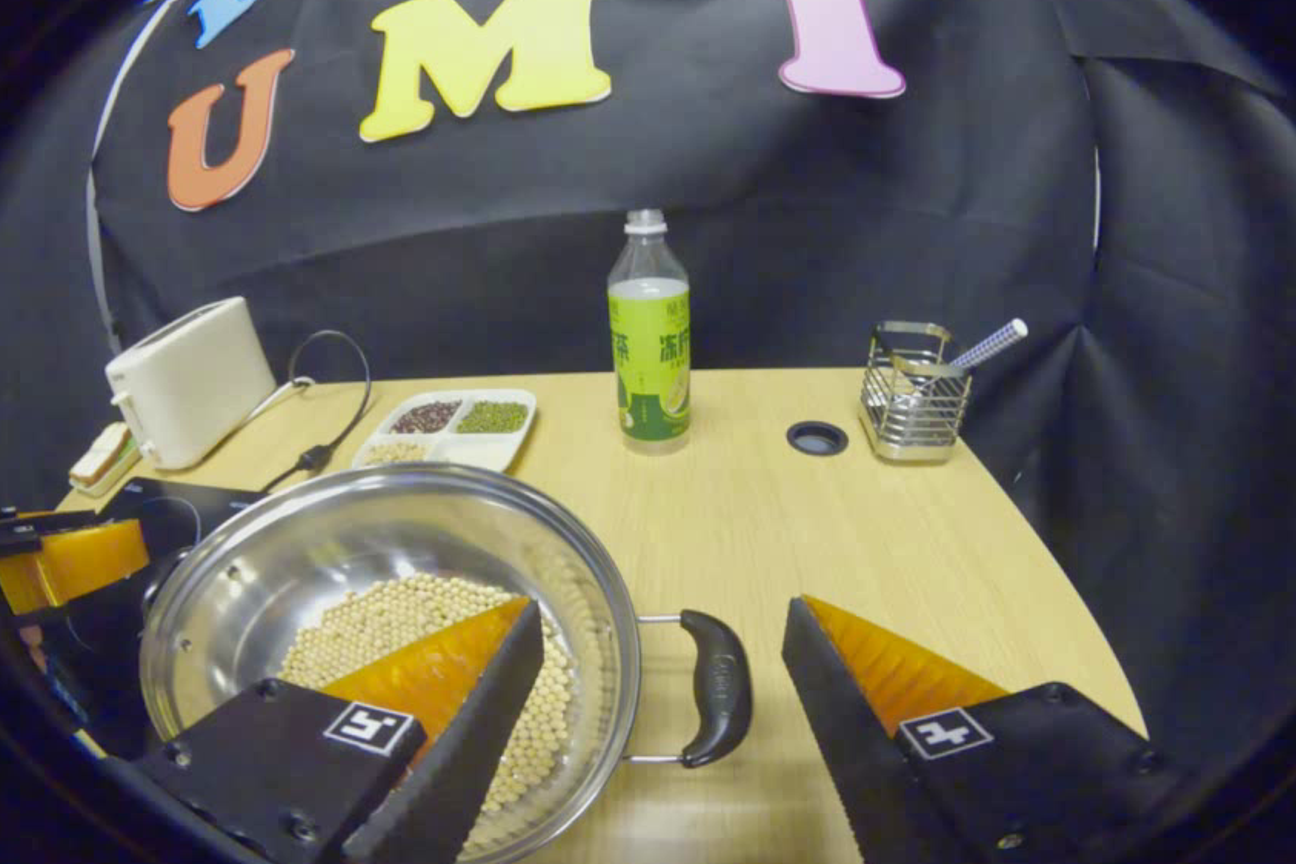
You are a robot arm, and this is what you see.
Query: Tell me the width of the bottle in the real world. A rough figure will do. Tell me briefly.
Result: The estimated width of the bottle is 6 centimeters.
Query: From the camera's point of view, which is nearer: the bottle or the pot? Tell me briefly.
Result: Of the bottle and the pot, the lower depth value goes to the pot.
